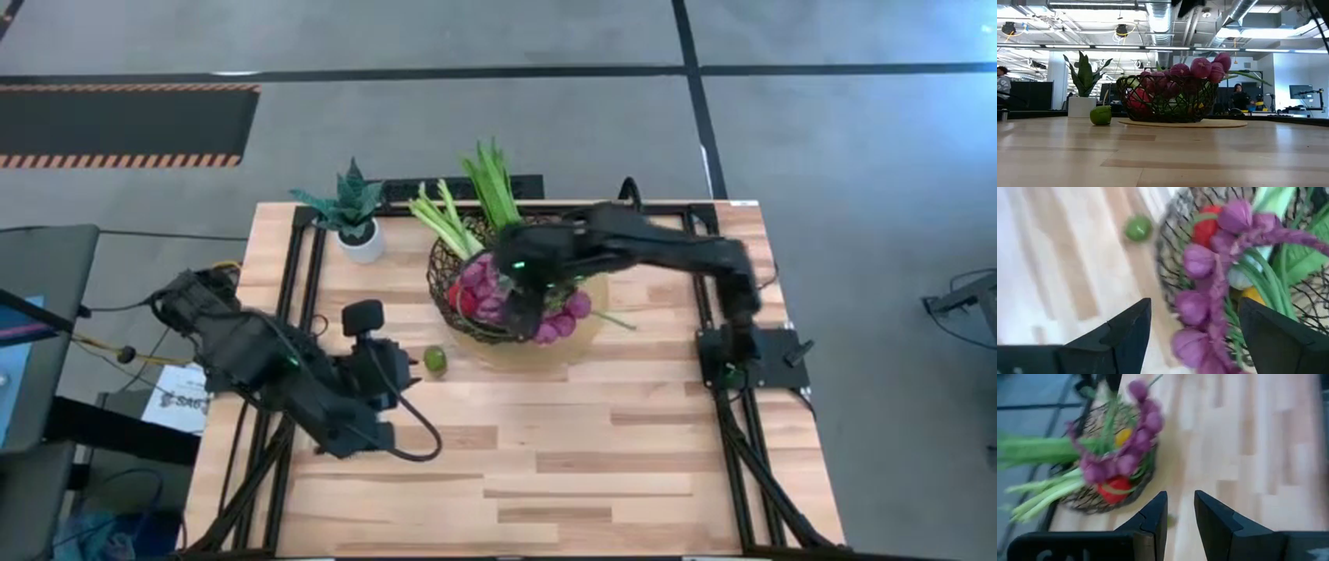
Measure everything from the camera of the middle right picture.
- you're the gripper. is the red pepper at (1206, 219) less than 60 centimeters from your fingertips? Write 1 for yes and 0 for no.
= 1
